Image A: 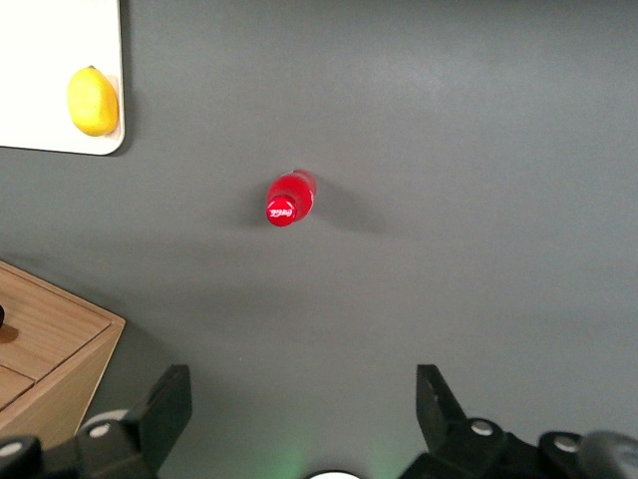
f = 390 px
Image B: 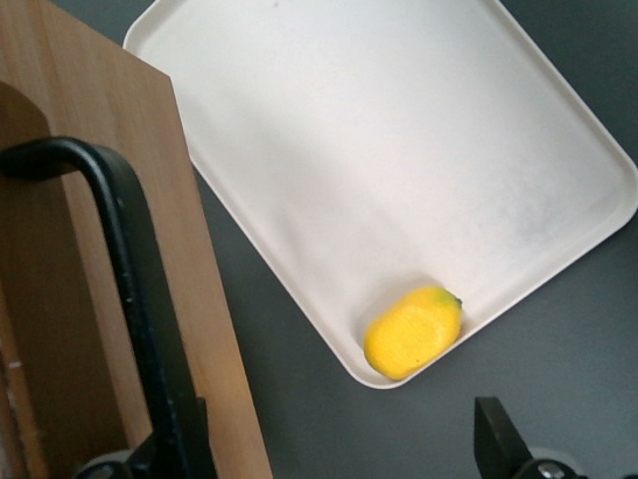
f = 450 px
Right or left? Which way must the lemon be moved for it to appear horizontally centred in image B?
left
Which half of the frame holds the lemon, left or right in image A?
left
